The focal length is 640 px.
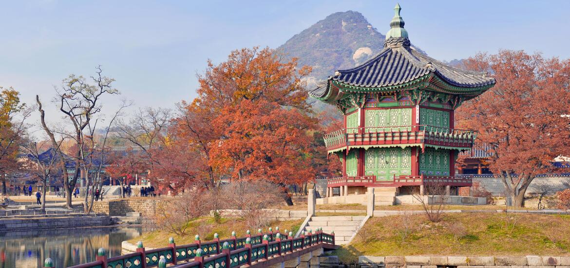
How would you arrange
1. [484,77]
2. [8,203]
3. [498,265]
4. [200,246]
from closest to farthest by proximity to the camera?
[200,246], [498,265], [484,77], [8,203]

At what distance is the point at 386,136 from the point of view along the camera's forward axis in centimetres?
3838

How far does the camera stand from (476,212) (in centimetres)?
3222

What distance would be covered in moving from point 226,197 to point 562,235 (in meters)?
18.5

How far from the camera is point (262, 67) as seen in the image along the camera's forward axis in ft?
164

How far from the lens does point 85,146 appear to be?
7969 cm

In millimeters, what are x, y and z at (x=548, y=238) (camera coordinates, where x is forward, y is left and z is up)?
(28375, -11717, -4628)

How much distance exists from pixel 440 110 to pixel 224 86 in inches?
738

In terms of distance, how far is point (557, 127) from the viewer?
4662cm

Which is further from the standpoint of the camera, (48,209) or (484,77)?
(48,209)

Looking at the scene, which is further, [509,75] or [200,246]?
[509,75]

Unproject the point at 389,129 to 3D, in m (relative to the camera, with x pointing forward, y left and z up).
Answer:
(39.09, -6.41, 0.28)

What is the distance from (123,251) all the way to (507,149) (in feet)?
94.0

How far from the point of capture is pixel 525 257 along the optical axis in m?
26.1

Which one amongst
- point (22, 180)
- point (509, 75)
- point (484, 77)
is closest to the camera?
point (484, 77)

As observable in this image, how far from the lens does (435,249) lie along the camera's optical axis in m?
27.5

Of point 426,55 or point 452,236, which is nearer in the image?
point 452,236

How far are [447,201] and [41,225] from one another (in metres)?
34.5

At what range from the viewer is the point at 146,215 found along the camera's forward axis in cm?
6147

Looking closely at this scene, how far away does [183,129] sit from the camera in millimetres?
51031

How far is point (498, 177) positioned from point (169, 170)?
96.7ft

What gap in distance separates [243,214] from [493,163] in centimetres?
2386

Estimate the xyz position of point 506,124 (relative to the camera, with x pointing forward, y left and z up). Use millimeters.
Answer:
(48375, -16835, 721)
